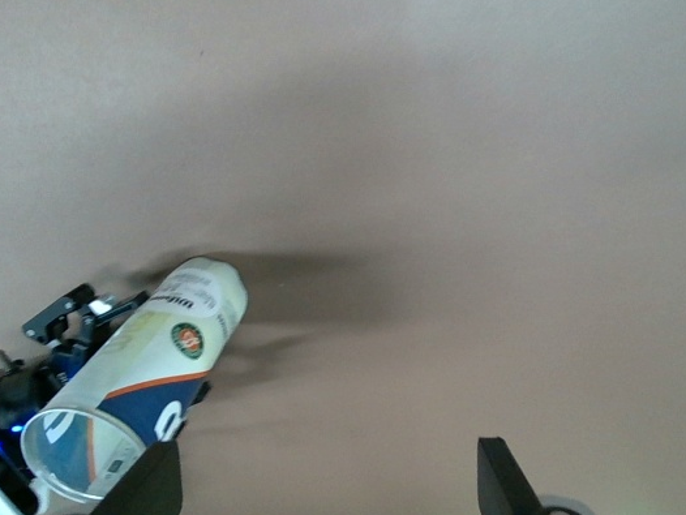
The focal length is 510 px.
Input: Estimate the distance between the camera and the point at (208, 254). (in centimeters) Tell me briefly.
Output: I'd say 46.5 centimetres.
Input: Report the point-to-point distance between the can near (138, 368) and the point at (436, 198). (in centimeters) Tell me briefly.
Output: They're about 25.6 centimetres apart.
Input: Depth of the can near (138, 368) from the viewer (centimeters)? Tell me briefly.
Output: Estimated at 32.7 centimetres.
Input: Could you estimate how much farther the point at (307, 393) is from the camera than the point at (436, 198) (centimeters)? Tell me briefly.
Output: About 10.4 centimetres further away.
Input: So how far away from us is the point at (497, 209) in this picture (centimeters)? Tell me briefly.
Output: Roughly 41.2 centimetres.
Input: depth from camera for the point at (266, 265)
(in centimeters) Tell me briefly.
Output: It's 46.2 centimetres away.
Input: whats closer to the camera the point at (133, 205) or the point at (489, 12)
Tell me briefly.
Output: The point at (489, 12) is closest.
Input: How far is the point at (133, 205) to the point at (497, 209) (centimeters)? Tell me briefly.
Output: About 31.5 centimetres, straight-line.
